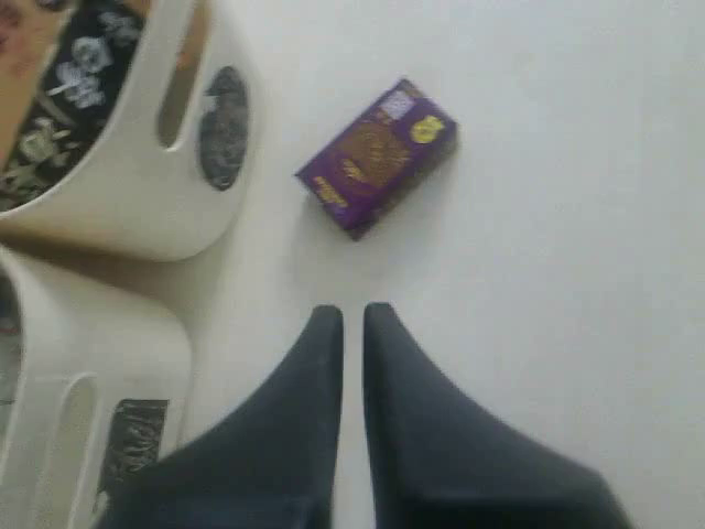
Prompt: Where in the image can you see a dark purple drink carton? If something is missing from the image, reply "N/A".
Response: 376,158

